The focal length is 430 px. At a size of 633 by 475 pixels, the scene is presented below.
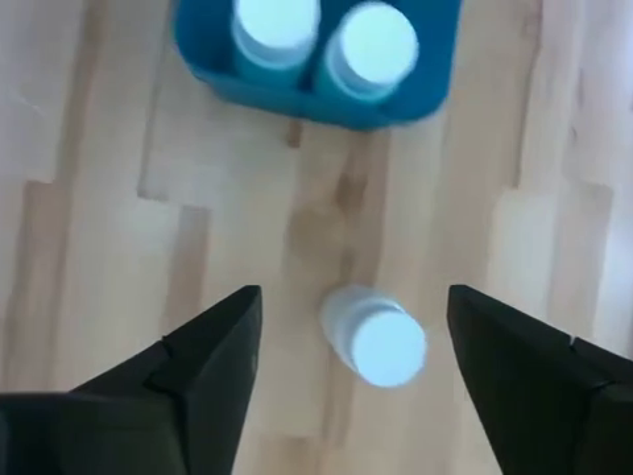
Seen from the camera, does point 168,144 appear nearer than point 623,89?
Yes

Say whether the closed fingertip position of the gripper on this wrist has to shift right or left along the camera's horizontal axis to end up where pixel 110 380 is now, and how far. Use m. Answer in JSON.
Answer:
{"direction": "left", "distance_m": 0.042}

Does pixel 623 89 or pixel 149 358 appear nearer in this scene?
pixel 149 358

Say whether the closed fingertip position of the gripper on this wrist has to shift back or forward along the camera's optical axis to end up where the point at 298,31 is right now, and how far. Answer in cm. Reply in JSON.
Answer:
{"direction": "forward", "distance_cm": 7.3}

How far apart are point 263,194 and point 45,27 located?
0.15 metres

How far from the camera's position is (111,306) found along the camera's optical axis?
9.53 inches

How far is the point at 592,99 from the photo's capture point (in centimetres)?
28.7

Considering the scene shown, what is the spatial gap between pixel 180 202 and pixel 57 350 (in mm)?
106

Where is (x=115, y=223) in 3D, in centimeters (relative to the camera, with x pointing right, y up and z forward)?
(-11.3, 0.8, 24.1)

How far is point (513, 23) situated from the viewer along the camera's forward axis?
27.6 centimetres

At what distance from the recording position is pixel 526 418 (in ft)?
0.24

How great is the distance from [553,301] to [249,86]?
238mm

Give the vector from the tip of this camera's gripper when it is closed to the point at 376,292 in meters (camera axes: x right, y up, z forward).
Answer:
(0.023, -0.014, 0.143)

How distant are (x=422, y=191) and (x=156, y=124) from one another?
164 mm

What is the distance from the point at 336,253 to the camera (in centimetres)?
26.1

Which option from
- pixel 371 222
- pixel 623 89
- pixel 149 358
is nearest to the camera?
pixel 149 358

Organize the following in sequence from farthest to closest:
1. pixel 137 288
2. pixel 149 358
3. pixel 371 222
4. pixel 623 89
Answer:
pixel 623 89, pixel 371 222, pixel 137 288, pixel 149 358

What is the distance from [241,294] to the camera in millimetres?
97

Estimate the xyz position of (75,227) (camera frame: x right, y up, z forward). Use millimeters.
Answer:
(-133, 6, 238)

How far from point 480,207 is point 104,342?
241 millimetres

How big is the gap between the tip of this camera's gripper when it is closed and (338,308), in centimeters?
12.8

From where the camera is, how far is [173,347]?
2.80 inches

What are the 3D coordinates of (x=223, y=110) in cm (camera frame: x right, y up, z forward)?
(-5.4, 7.4, 24.9)

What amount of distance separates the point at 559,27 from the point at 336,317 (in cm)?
24.5

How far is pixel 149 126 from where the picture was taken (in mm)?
243

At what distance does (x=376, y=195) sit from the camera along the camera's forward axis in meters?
0.26

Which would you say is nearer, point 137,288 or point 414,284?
point 137,288
